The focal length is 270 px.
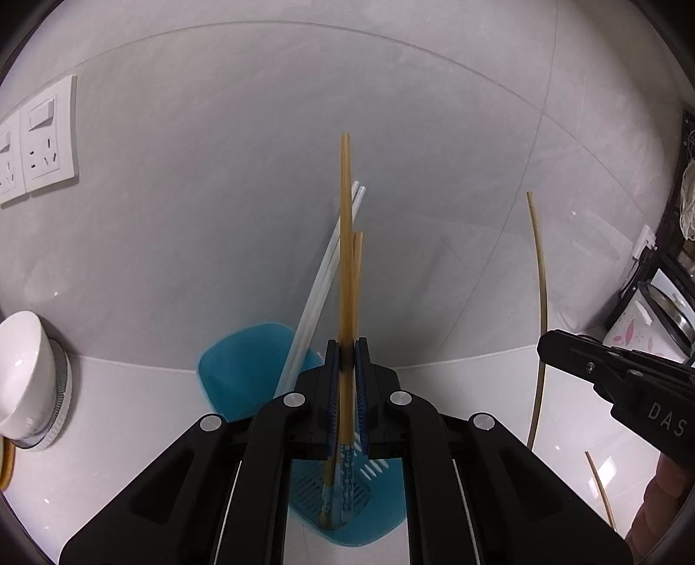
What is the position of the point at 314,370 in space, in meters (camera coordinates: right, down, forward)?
(-0.012, 0.032, 0.098)

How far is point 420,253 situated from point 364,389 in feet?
0.528

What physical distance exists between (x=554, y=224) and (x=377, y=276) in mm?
220

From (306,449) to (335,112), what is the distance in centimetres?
17.1

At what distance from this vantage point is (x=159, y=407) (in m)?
0.221

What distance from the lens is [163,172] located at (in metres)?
0.138

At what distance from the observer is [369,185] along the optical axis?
177mm

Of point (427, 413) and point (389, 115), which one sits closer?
point (427, 413)

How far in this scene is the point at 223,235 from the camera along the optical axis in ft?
0.586

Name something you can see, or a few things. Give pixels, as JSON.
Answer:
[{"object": "bamboo chopstick", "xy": [346, 225]}]

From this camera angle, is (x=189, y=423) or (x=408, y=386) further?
(x=408, y=386)

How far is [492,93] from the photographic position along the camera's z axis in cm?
13.9

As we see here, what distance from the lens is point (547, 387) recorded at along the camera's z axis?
33.0 cm

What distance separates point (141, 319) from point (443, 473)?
0.276 metres

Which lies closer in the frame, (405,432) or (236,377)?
(405,432)

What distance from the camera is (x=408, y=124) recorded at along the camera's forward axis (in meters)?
0.152

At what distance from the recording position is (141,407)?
213mm

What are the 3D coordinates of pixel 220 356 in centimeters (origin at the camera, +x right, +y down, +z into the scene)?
(-8.8, 5.0, 16.9)
